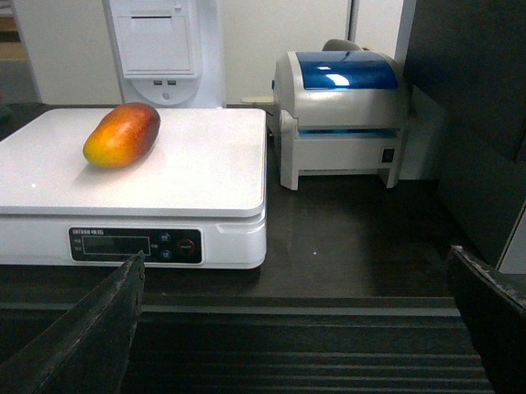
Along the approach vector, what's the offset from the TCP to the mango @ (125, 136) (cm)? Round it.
29 centimetres
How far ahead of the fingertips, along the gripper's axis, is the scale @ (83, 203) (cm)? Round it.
22 centimetres
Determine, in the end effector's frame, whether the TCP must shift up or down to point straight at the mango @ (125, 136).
down
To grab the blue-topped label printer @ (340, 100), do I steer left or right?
right
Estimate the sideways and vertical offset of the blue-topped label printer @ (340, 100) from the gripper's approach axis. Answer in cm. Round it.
right by 9 centimetres, down by 8 centimetres
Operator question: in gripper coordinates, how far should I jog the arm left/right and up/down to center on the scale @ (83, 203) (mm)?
left by 180 millimetres, down by 126 millimetres
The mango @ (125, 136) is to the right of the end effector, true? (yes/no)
no
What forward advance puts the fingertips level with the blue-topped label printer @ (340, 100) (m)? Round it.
0.39 metres
